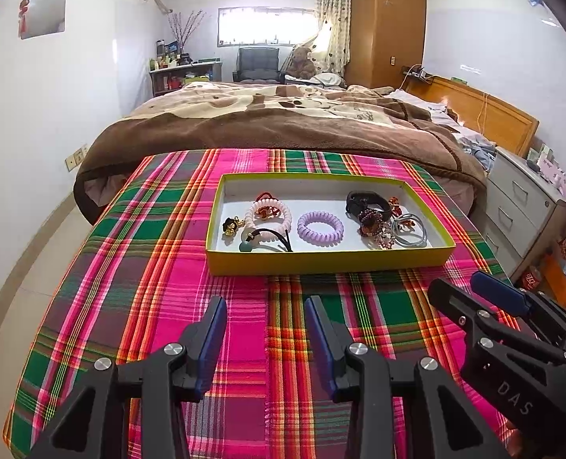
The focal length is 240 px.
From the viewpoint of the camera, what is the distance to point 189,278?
0.725 feet

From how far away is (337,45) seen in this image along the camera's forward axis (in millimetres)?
2181

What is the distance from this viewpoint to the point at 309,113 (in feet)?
3.071

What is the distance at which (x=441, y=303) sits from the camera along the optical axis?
0.121 metres

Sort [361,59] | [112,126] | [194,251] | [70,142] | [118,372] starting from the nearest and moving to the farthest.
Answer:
[118,372] → [194,251] → [112,126] → [70,142] → [361,59]

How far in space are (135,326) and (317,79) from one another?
109.69 inches

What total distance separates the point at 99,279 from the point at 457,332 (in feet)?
1.251

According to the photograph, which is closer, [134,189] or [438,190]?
[134,189]

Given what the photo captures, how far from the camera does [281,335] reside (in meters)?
0.185

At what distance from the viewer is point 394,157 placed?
0.764 m

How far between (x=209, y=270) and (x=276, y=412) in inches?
5.54

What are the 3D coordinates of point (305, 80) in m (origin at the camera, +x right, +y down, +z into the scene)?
(0.268, -1.602, 2.252)

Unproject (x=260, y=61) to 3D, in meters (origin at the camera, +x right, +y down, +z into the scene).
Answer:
(-0.226, -1.910, 2.266)

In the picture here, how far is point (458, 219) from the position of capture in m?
0.341

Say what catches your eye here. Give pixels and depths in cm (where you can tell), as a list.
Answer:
- black wristband (364, 204)
- shallow yellow tray (322, 264): 22.5 cm
- purple coil band (320, 228)
- white wall (14, 161)
- plaid cloth (160, 271): 22.2 cm
- brown blanket (279, 121): 81.5 cm

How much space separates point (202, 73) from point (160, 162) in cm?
245.7

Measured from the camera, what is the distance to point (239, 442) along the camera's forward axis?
0.114m

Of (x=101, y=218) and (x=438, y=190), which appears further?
(x=438, y=190)
